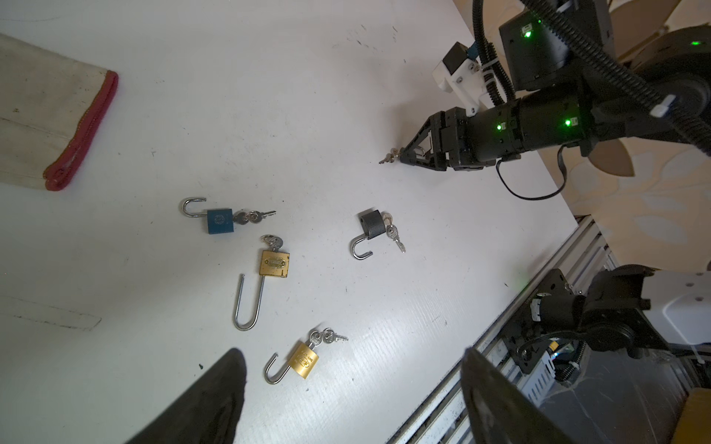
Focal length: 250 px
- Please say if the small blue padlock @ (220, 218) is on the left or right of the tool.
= left
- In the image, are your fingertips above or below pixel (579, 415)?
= above
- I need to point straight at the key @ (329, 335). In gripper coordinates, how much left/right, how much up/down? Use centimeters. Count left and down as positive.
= [2.7, 15.1]
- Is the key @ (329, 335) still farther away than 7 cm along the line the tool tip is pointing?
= yes
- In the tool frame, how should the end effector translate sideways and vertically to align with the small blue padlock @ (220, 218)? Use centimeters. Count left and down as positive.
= [14.2, 2.8]
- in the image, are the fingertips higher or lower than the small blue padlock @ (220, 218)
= lower
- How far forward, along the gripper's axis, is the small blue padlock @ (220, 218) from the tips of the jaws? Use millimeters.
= 181
